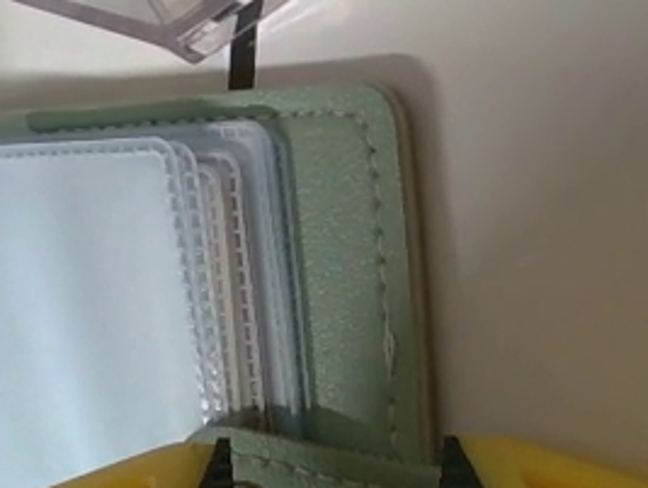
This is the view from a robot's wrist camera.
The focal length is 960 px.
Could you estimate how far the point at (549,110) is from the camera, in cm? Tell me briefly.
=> The point at (549,110) is at a depth of 9.0 centimetres.
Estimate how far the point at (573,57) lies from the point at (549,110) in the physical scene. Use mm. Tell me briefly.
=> The distance separating the point at (549,110) and the point at (573,57) is roughly 6 millimetres.
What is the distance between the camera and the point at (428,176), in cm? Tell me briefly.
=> Seen from the camera, the point at (428,176) lies at a depth of 10.0 centimetres.
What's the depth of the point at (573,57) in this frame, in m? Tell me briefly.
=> Measured from the camera, the point at (573,57) is 0.088 metres away.
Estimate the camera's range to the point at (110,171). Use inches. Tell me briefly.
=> The estimated depth of the point at (110,171) from the camera is 4.4 inches.
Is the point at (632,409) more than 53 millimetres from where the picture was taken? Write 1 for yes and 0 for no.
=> 1
